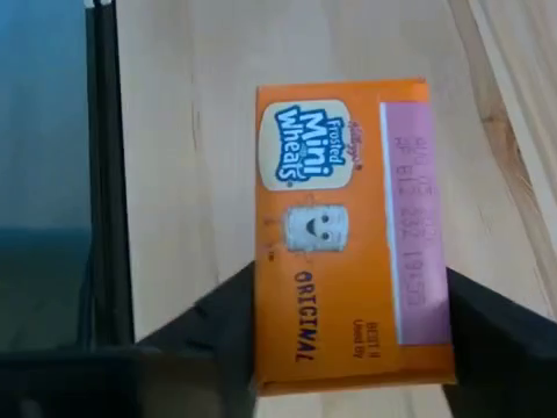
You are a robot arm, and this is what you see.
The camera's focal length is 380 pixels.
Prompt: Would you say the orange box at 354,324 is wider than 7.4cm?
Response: No

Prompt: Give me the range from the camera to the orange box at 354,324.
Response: 7.5cm

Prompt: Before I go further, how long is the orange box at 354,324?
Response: 6.4cm

